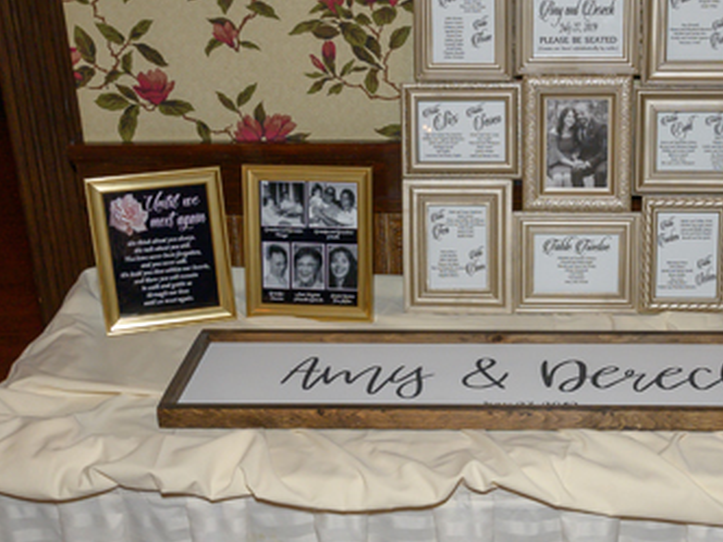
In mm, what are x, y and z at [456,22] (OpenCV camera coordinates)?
(127, -325, 1695)

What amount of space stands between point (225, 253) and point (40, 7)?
1.42ft

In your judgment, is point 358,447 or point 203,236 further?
point 203,236

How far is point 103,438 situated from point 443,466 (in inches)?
16.0

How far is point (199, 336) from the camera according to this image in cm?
174

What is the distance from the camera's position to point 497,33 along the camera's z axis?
1691 millimetres

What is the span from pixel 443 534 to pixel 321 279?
474 mm

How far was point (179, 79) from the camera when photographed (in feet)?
6.32

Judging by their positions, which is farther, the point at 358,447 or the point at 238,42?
the point at 238,42

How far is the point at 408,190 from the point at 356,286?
0.16 metres

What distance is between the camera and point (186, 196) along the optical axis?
5.90 feet

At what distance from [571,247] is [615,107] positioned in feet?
0.67

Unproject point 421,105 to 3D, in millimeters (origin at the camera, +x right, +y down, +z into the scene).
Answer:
(83, -221, 1730)

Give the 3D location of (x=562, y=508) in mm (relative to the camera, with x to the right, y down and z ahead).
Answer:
(232, 274, 1432)

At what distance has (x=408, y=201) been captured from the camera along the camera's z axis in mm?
1773

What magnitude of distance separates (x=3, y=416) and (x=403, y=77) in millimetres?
735

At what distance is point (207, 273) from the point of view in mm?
1835

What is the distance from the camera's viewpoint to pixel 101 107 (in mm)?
1962

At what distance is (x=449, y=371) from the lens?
163 cm

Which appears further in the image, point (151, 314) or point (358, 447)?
point (151, 314)

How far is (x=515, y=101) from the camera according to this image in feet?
5.62
